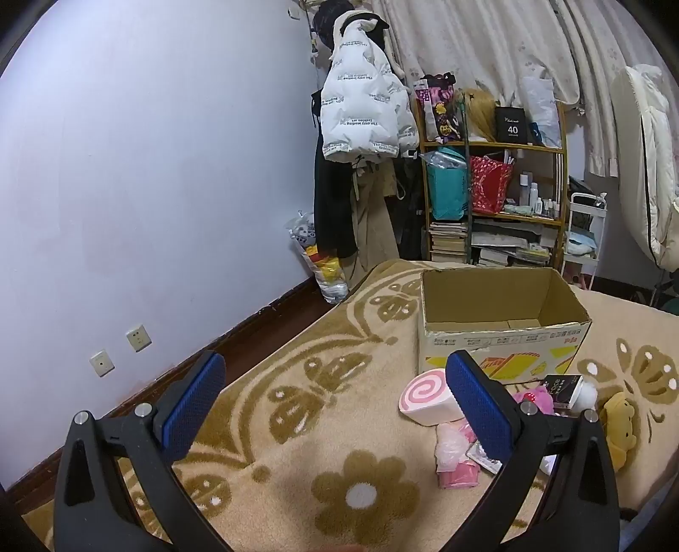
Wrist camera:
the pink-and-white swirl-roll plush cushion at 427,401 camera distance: 25.1 cm
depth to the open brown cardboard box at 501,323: 39.5 cm
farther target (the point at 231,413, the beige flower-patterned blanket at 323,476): the point at 231,413
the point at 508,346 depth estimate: 25.4 cm
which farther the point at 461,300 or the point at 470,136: the point at 470,136
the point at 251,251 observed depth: 116.9 cm
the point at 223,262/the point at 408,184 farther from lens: the point at 408,184
